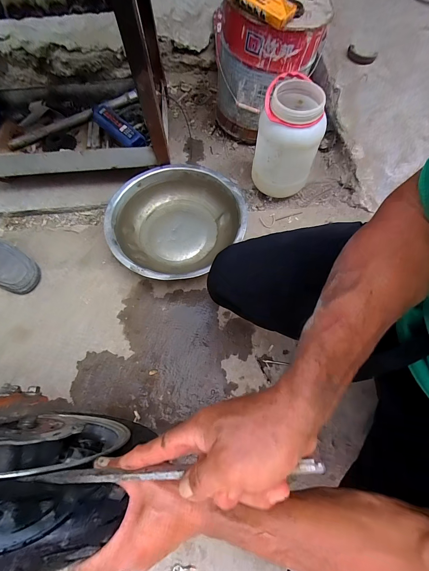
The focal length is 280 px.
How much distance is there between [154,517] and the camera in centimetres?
26.7

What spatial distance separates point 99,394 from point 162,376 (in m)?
0.153

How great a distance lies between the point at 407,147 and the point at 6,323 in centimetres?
129.6

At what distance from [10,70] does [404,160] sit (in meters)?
1.430

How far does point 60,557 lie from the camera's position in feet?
0.738

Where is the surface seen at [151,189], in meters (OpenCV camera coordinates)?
(-0.189, -0.286, 0.828)

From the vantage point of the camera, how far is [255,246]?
520 mm

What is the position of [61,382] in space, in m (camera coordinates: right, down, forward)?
(-0.373, 0.237, 0.676)

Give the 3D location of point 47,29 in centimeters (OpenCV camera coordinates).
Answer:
(-57.8, -88.7, 95.9)

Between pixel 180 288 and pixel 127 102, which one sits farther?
pixel 127 102

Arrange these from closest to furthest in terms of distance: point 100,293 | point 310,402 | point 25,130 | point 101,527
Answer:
point 310,402 → point 101,527 → point 100,293 → point 25,130

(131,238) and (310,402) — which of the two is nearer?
(310,402)

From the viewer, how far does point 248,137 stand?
93.6 cm

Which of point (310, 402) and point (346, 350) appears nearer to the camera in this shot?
point (310, 402)

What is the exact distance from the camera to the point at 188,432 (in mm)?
227

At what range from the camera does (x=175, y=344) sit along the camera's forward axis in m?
0.701

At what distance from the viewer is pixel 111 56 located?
3.275ft

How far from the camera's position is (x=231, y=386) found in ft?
2.166

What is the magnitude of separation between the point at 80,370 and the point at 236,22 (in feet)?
3.114

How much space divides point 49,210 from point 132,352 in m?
0.565

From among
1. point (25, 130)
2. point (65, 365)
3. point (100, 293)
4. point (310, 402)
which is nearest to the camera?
point (310, 402)

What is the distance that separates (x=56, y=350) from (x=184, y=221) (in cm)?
48.9

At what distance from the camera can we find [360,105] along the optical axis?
2.971 feet
